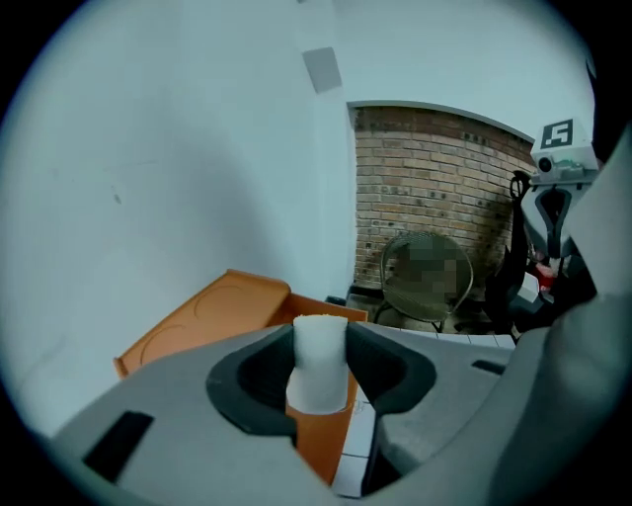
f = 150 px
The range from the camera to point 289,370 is 85 mm.
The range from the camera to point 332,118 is 620 mm.
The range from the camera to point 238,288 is 222 mm.
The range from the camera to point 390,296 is 783 mm.
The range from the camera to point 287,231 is 529 mm.
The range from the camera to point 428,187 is 785 mm.
